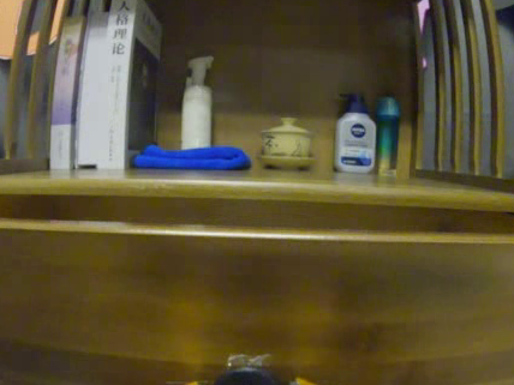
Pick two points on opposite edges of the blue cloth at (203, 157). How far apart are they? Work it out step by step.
Real size ≈ 14.1 cm
Edges: (136, 157), (249, 158)
Apparent size = √((249 − 136)² + (158 − 157)²) = 113 px
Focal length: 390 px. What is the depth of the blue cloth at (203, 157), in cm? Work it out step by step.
Distance from the camera = focal length × real size / apparent size = 390 × 14.1 / 113 = 48.7 cm
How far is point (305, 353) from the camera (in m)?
0.15
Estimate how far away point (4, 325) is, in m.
0.15
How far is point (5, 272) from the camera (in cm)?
14.3
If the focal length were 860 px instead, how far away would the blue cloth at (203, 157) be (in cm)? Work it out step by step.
Distance from the camera = focal length × real size / apparent size = 860 × 14.1 / 113 = 107.3 cm
